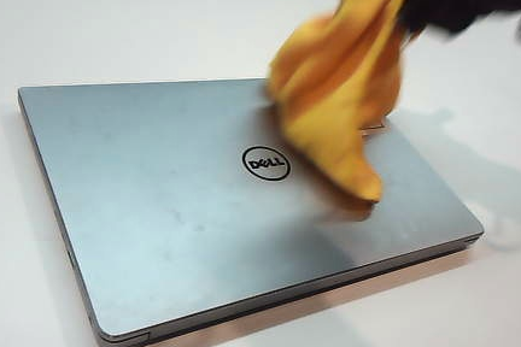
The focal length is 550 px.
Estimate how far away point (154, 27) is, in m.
0.573
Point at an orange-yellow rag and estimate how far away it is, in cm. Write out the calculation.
Pixel: (335, 72)
Edges: (269, 75), (397, 97)
Apparent size = sqrt((397 - 269)^2 + (97 - 75)^2) = 130 px
Actual size: about 11.8 cm
Distance = focal length * actual size / apparent size = 550 * 11.8 / 130 = 49.9 cm
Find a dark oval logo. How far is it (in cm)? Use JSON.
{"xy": [265, 163], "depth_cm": 44.3}
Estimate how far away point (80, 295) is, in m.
0.335
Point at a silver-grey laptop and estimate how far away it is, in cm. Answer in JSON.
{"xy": [198, 223], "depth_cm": 37.7}
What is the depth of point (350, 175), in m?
0.434
